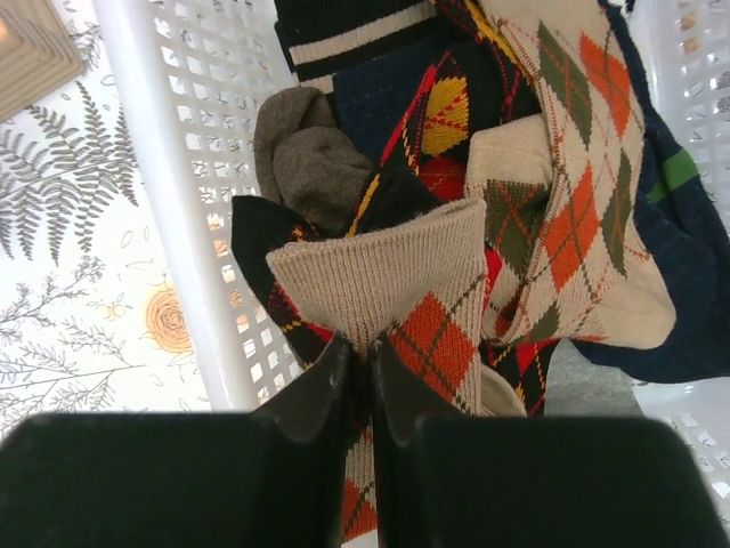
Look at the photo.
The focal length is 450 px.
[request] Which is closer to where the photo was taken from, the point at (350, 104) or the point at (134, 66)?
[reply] The point at (134, 66)
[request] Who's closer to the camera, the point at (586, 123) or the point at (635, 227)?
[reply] The point at (586, 123)
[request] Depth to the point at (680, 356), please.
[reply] 23.1 cm
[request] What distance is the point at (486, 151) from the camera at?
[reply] 17.0 cm
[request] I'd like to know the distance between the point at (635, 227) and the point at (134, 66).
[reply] 23.2 cm
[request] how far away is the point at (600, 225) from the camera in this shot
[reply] 19.4 cm
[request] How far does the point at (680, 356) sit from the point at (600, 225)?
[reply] 9.6 cm
